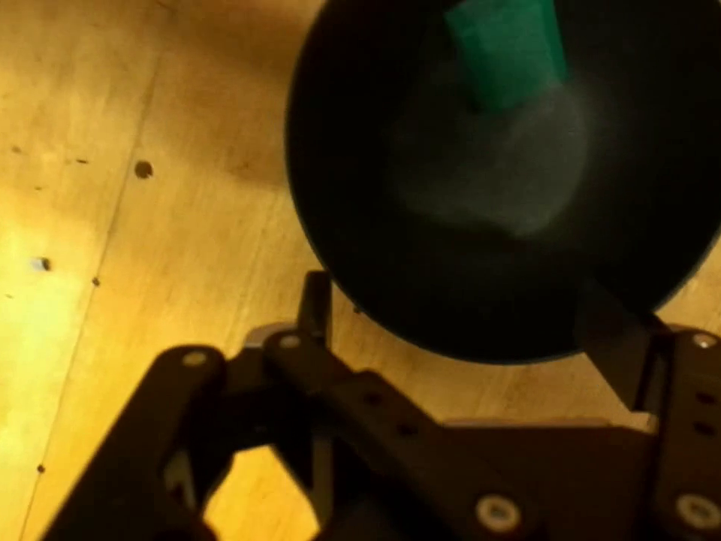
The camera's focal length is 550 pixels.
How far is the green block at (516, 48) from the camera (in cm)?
25.1
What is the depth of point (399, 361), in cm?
30.7
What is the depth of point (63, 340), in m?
0.33
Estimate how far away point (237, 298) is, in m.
0.32
